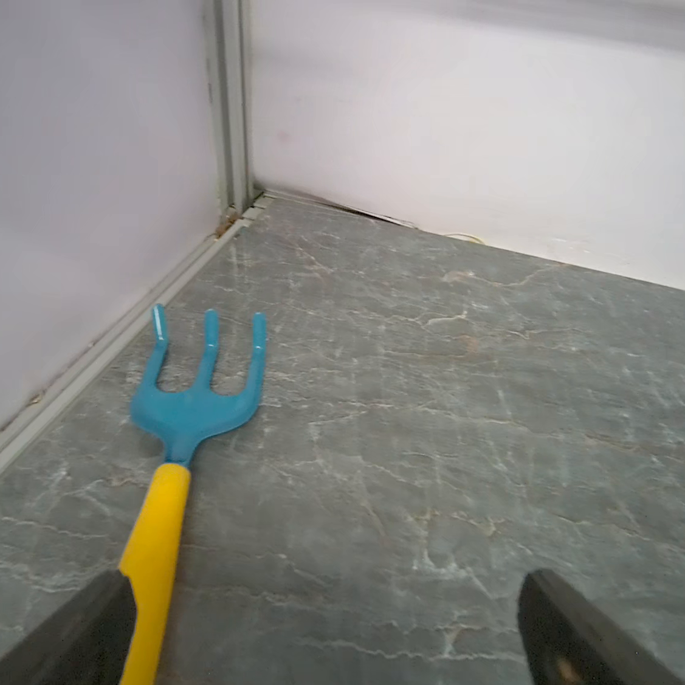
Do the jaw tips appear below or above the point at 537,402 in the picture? below
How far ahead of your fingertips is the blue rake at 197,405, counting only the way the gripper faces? 13.6 cm
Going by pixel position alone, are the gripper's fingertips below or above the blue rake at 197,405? below
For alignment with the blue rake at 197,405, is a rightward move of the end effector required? nope
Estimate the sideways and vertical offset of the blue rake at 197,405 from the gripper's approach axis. 6.9 cm left, then 4.0 cm down
